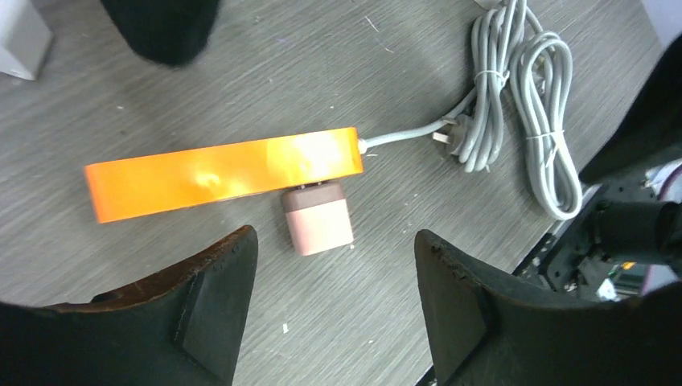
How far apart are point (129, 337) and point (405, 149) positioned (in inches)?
10.50

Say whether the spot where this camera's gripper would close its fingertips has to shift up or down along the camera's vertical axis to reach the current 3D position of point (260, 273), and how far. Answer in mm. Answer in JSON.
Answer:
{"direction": "down", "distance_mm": 39}

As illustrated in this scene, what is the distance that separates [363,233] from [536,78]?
241mm

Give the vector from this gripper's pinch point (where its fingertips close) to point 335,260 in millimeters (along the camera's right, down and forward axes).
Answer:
(-1, 33, 122)

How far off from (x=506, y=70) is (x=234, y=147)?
26.1 cm

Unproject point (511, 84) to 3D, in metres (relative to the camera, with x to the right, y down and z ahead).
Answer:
(0.162, -0.106, 0.329)

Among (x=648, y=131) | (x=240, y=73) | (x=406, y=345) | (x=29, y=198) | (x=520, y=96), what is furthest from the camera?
(x=520, y=96)

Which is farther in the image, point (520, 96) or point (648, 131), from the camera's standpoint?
point (520, 96)

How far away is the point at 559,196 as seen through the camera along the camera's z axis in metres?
0.34

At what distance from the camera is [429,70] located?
12.43 inches

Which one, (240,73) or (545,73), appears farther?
(545,73)

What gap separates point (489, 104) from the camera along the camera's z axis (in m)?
0.30

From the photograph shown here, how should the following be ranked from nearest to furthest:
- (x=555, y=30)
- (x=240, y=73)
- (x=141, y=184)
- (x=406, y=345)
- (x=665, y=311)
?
(x=665, y=311) < (x=141, y=184) < (x=240, y=73) < (x=406, y=345) < (x=555, y=30)

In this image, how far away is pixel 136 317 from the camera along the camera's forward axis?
61 millimetres

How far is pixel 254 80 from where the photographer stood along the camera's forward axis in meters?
0.26

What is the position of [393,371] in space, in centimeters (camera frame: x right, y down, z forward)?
(4.3, 14.4, 28.3)

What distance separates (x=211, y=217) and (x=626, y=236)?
1.254 ft

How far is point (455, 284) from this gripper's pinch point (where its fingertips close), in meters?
0.06

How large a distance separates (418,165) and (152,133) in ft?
0.68

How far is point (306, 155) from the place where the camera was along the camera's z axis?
0.22 m

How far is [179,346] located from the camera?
77 mm

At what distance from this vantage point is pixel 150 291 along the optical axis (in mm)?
78

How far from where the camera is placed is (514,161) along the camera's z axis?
1.135 feet

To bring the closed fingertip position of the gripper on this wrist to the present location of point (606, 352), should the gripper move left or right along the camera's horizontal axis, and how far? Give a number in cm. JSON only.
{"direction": "right", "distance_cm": 3.9}

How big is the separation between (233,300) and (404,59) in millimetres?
262

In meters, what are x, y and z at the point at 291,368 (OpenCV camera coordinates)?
(-0.036, 0.127, 0.254)
